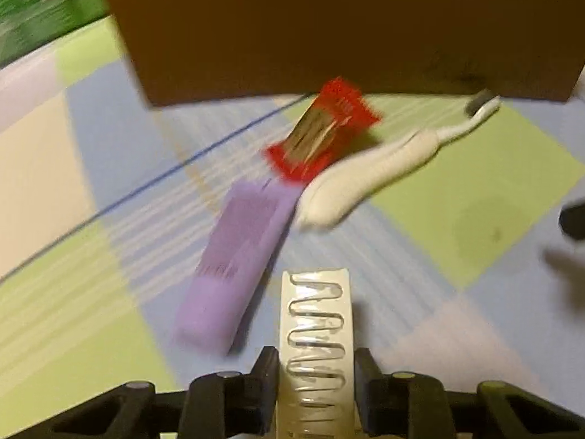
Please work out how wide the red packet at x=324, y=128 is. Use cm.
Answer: 3.3cm
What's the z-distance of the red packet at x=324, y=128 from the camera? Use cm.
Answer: 22.6cm
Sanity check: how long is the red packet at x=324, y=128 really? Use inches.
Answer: 2.7in
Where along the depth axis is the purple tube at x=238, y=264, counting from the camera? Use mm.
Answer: 194mm
